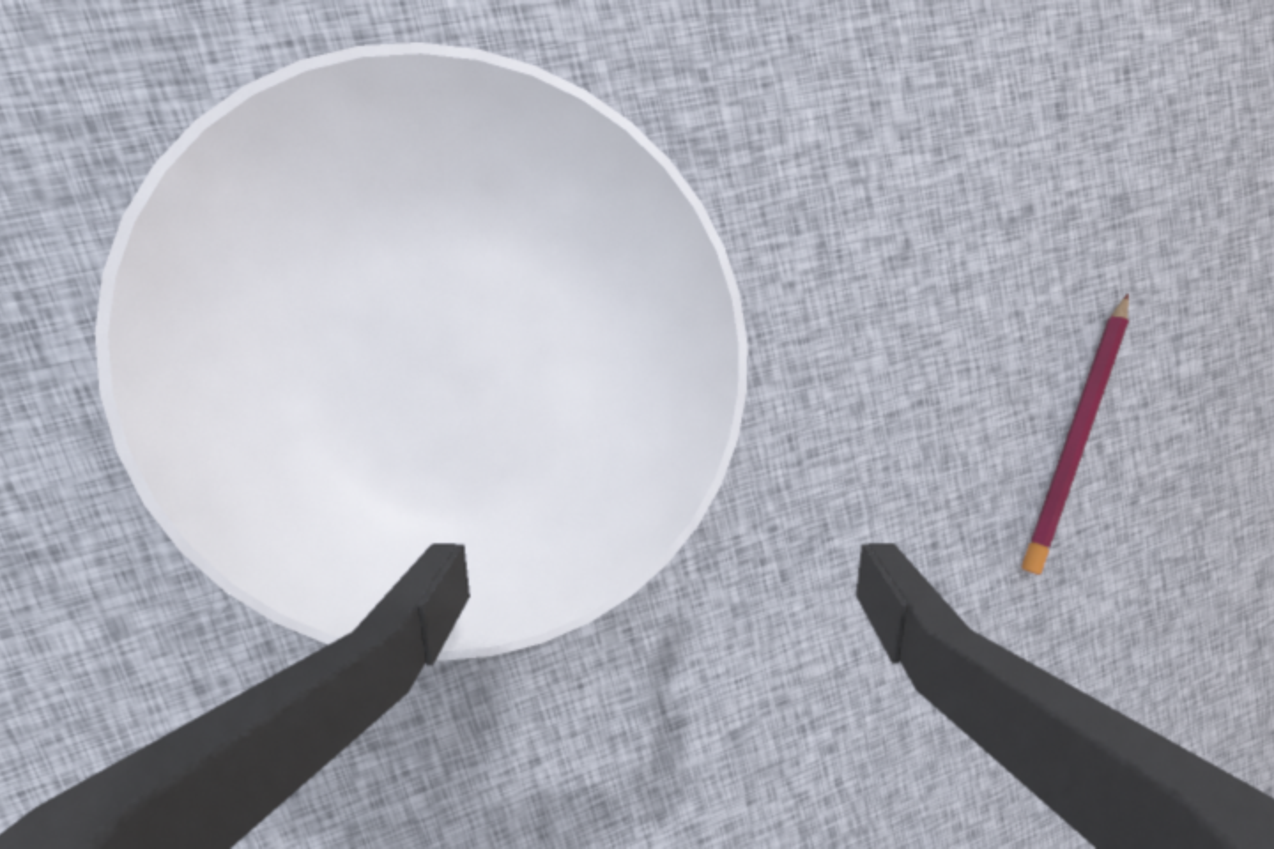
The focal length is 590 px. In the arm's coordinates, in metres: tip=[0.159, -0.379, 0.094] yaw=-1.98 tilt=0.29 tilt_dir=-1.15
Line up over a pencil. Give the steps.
Pencil: at (1076, 439)
Spot straight below the gripper: (611, 482)
Error right in the picture: about 0.209 m
Error up in the picture: about 0.010 m
Picture right, in the arm's axes = (cos(yaw), sin(yaw)) = (cos(-1.98), sin(-1.98)) = (-0.398, -0.917)
Picture up, in the arm's axes = (-sin(yaw), cos(yaw)) = (0.917, -0.398)
Move = error right * picture right + error up * picture up = 0.209 * (-0.398, -0.917) + 0.010 * (0.917, -0.398) = (-0.074, -0.196) m
Goal = tip + move = (0.159, -0.379) + (-0.074, -0.196) = (0.085, -0.575) m
Distance to move = sqrt((-0.074)^2 + (-0.196)^2) = 0.210 m
Lined up before moving (within 0.02 m)? 0.210 >= 0.02, so no
